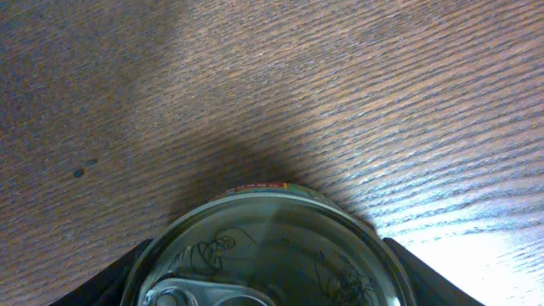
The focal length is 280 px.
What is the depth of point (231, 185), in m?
0.104
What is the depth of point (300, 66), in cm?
10.3
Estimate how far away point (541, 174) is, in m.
0.099
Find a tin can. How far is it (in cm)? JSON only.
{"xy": [269, 247], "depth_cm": 7.3}
